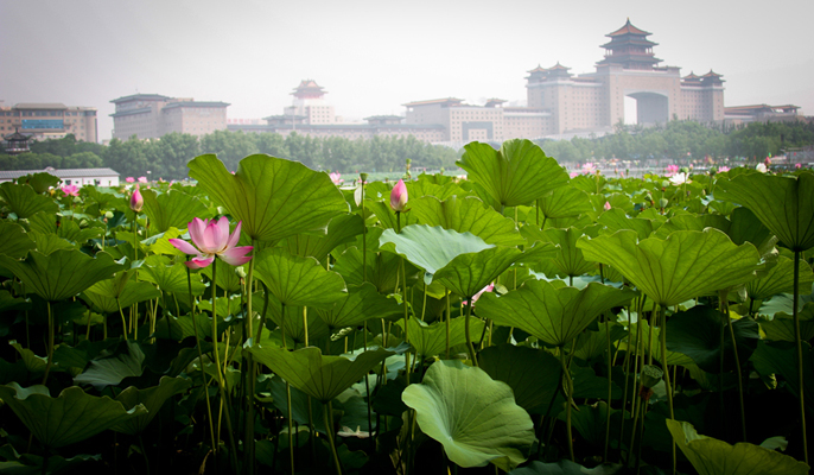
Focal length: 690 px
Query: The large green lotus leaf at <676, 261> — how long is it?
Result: about 58 cm
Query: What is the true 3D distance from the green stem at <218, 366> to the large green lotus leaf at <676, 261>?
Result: about 151 cm
